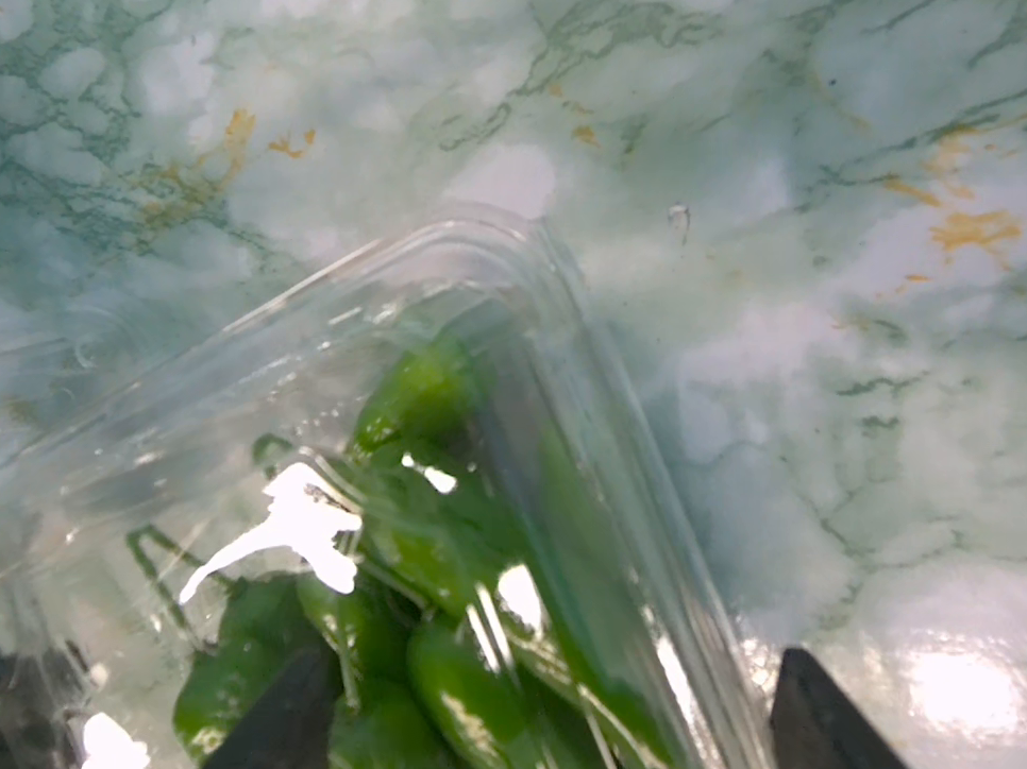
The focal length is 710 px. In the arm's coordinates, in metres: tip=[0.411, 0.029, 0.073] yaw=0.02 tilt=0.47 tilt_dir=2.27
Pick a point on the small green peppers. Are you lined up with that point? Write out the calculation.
Small green peppers: pixel (471, 700)
Spot straight below the gripper: (613, 512)
Offset right in the image: about -0.019 m
Offset up in the image: about -0.022 m
Image right, in the arm's axes = (cos(yaw), sin(yaw)) = (cos(0.02), sin(0.02)) = (1.000, 0.020)
Image up, in the arm's axes = (-sin(yaw), cos(yaw)) = (-0.020, 1.000)
Move = offset right * image right + offset up * image up = -0.019 * (1.000, 0.020) + (-0.022) * (-0.020, 1.000) = (-0.019, -0.022) m
New position = tip + move = (0.411, 0.029) + (-0.019, -0.022) = (0.392, 0.007) m
Length of the move = sqrt((-0.019)^2 + (-0.022)^2) = 0.029 m
Lined up (within 0.02 m)? 0.029 >= 0.02, so no
